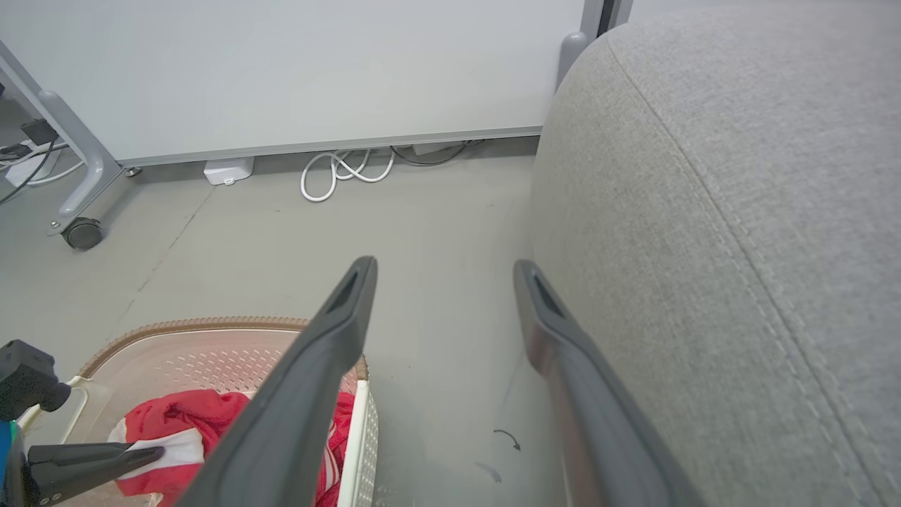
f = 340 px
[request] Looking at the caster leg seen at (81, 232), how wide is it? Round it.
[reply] 7 cm.
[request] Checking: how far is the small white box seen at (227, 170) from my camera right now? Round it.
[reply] 74 cm.
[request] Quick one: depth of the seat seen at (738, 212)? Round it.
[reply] 14 cm.
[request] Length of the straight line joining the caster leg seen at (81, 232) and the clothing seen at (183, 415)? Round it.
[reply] 61 cm.
